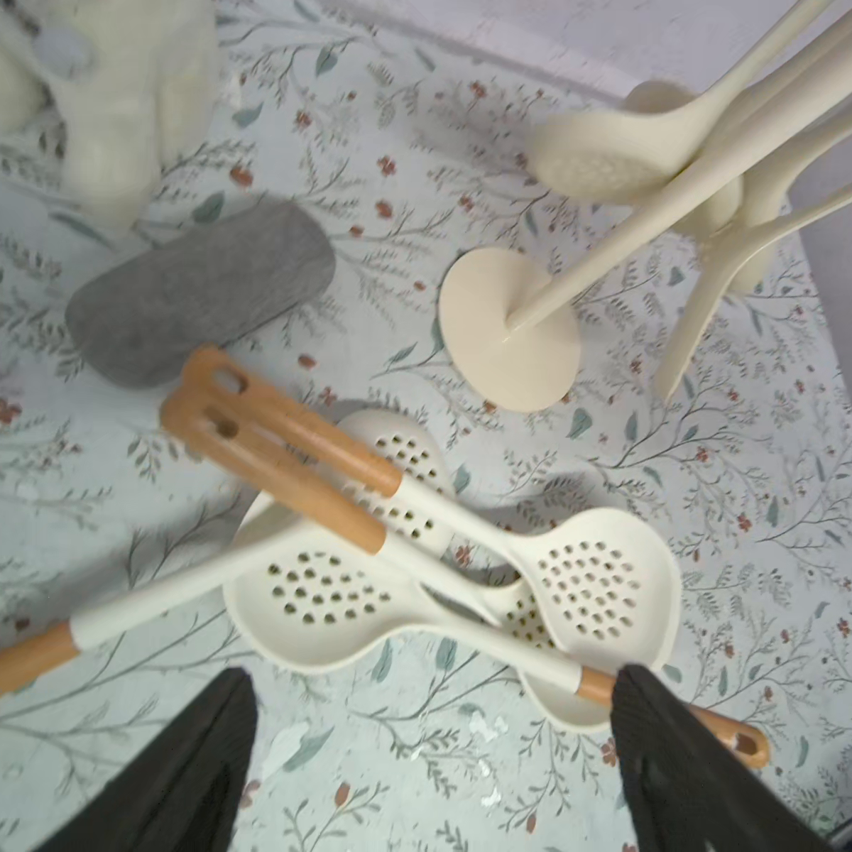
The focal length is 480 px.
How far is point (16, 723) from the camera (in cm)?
22.7
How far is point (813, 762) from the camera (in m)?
0.428
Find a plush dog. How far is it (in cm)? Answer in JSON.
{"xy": [121, 60], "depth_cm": 23.6}
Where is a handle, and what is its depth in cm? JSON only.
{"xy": [211, 370], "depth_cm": 21.9}
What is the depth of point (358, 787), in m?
0.277
